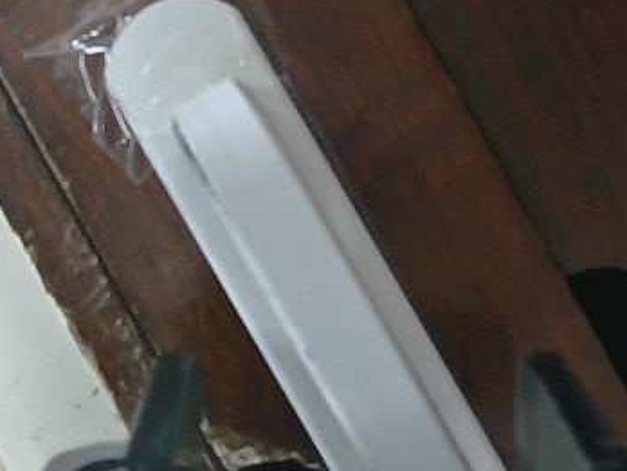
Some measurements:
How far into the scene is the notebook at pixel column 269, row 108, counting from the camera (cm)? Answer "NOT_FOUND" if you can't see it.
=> NOT_FOUND
Tell me how far into the scene the white handle at pixel column 283, row 258 sits, measured from the camera. Give it in cm. Answer "NOT_FOUND" if you can't see it.
=> 14.4
